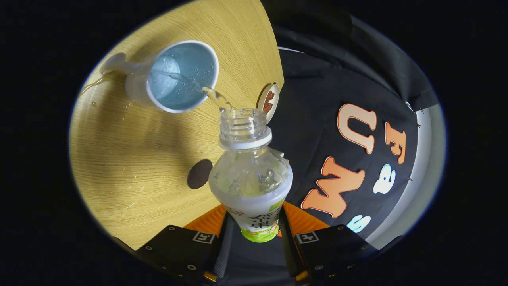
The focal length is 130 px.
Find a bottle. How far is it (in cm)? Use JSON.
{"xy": [251, 178], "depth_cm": 8.1}
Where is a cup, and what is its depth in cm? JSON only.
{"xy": [174, 77], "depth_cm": 13.6}
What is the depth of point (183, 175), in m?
0.285
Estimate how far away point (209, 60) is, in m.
0.109
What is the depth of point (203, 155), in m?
0.342
